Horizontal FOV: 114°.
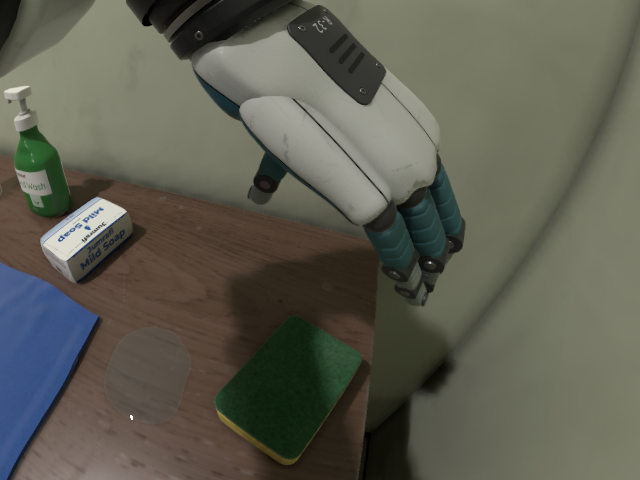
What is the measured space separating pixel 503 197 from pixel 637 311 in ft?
0.639

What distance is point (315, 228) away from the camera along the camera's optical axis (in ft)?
1.233

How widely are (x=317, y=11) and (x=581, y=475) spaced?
368 mm

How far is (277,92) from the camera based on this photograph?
9.6 cm

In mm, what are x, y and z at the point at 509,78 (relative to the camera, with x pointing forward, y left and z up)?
(241, -180, 154)

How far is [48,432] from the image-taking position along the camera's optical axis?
0.145m

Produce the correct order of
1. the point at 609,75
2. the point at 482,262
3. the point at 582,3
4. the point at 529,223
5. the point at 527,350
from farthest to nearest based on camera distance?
the point at 482,262
the point at 529,223
the point at 527,350
the point at 609,75
the point at 582,3

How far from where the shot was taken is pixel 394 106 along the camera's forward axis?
0.377 ft

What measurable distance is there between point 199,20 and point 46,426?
10.79 inches

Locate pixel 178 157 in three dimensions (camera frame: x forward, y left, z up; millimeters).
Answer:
(364, 176, 103)

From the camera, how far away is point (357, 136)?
0.350ft

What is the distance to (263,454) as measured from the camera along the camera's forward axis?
0.181 meters

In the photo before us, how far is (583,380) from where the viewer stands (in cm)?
20.4

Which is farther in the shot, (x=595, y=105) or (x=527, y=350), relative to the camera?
(x=527, y=350)

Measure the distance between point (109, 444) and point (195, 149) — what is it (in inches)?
12.51

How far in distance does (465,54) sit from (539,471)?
40.9 cm

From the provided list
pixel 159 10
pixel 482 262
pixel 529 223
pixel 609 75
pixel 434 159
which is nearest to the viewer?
pixel 159 10

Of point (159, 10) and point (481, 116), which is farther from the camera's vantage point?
point (481, 116)

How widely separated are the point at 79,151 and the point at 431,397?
73.9 cm

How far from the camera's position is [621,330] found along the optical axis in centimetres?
17.7

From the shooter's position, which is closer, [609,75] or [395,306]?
[609,75]

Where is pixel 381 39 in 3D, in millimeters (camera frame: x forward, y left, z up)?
(247, -56, 181)

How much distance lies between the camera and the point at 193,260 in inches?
12.00
